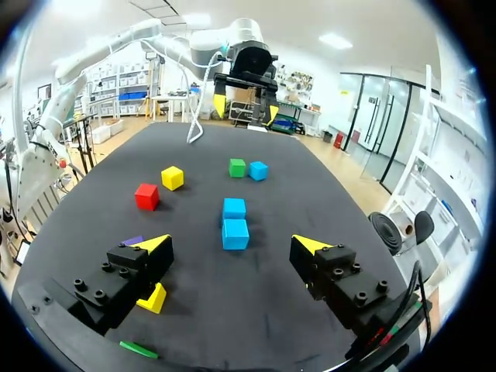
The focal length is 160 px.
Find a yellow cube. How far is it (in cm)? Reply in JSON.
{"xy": [173, 176], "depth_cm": 27.4}
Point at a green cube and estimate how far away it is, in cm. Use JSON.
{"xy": [236, 164], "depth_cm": 34.9}
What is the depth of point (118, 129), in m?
2.530
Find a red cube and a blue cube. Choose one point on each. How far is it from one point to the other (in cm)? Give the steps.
Red cube: at (147, 193), depth ≈ 22.3 cm
Blue cube: at (235, 229), depth ≈ 19.9 cm
Gap across the image ≈ 14.0 cm
Depth gap = 22.3 − 19.9 = 2.4 cm
Total distance = √(gap across the image² + depth gap²) = √(14.0² + 2.4²) = 14.2 cm
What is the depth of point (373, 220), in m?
0.663
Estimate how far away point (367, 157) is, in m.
2.956
